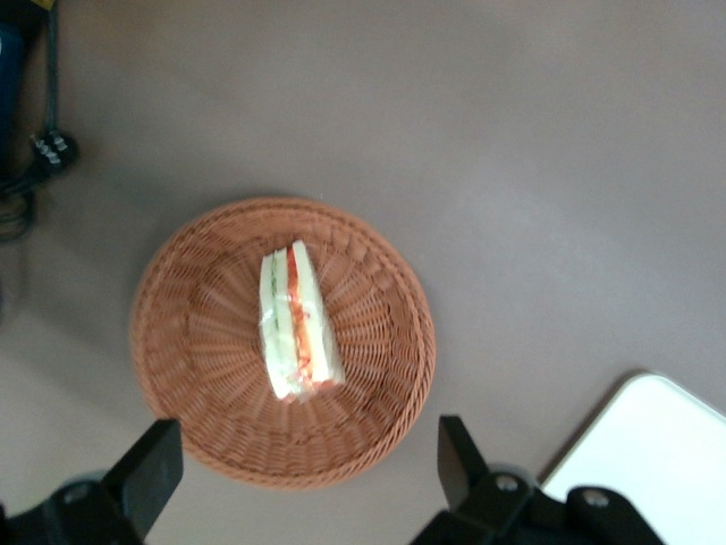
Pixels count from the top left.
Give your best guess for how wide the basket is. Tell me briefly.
29.3 centimetres, roughly.
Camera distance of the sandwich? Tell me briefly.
The depth is 37.7 centimetres.
